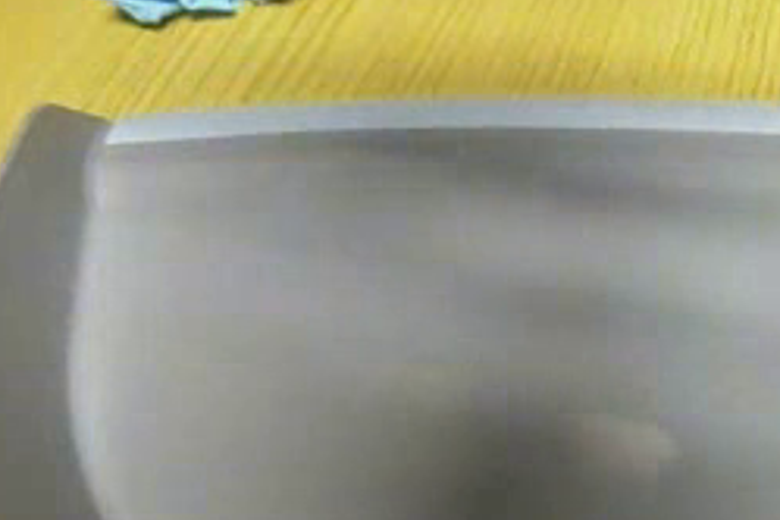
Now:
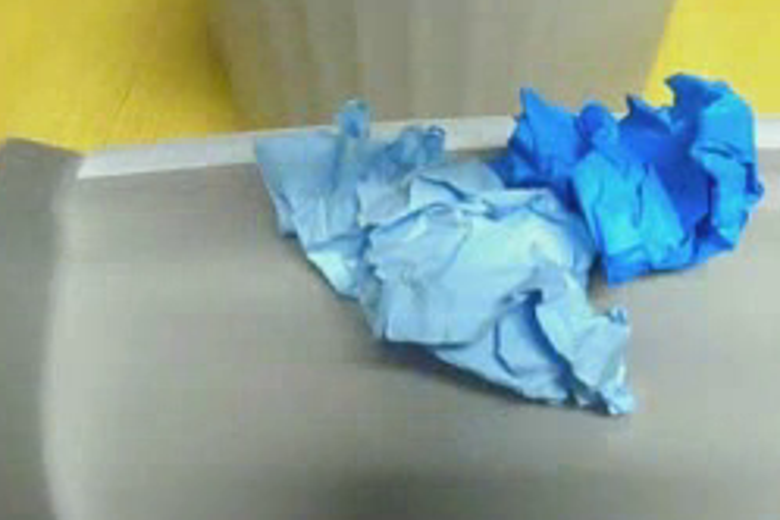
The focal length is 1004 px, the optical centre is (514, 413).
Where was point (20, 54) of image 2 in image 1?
out of view
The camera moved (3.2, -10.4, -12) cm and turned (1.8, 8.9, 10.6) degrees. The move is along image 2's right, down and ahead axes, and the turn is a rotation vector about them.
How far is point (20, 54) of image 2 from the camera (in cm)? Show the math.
Same point in image 1: out of view, so can't triangulate
Depth by eye ≈ 45.9 cm
